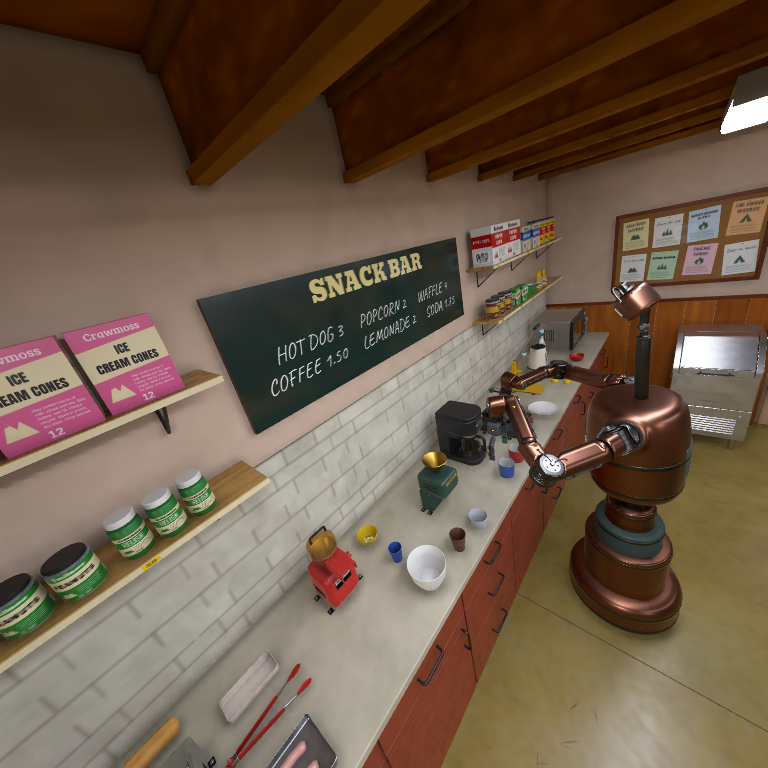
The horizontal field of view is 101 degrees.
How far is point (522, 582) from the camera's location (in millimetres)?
2032

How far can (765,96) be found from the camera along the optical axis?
3.498ft

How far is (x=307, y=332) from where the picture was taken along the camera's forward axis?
4.133 feet

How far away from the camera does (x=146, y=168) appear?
2.786 ft

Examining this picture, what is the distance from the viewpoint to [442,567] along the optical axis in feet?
4.12

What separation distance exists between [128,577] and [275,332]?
2.638ft

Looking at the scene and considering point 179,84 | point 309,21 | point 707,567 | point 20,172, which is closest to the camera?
point 309,21

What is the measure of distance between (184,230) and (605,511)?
227.4 centimetres

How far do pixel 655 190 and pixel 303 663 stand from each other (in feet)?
13.07

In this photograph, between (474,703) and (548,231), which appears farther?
(548,231)

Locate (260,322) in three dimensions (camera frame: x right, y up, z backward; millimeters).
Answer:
(-442, 220, -1112)

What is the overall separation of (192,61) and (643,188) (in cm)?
343.7

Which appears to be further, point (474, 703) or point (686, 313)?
point (686, 313)

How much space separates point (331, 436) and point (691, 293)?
3.41 metres

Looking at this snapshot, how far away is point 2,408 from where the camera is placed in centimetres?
60.0

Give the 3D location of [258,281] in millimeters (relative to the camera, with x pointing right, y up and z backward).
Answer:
(-448, 366, -1110)

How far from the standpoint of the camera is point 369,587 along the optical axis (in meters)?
1.28

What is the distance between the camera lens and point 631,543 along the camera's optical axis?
155.8cm

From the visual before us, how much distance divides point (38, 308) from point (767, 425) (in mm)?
4791

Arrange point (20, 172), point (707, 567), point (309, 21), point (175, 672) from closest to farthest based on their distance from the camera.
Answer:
point (309, 21) < point (20, 172) < point (175, 672) < point (707, 567)

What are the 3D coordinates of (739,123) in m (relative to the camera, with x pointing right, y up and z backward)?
(1.808, 1.325, -1.582)

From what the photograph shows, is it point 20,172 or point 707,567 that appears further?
point 707,567

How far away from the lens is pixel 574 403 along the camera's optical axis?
94.21 inches
